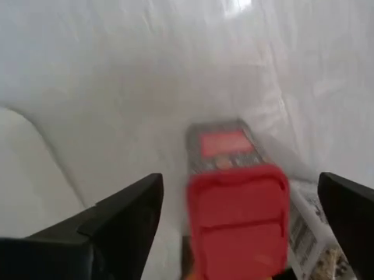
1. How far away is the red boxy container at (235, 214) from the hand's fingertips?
Around 0.013 m to the red boxy container at (235, 214).
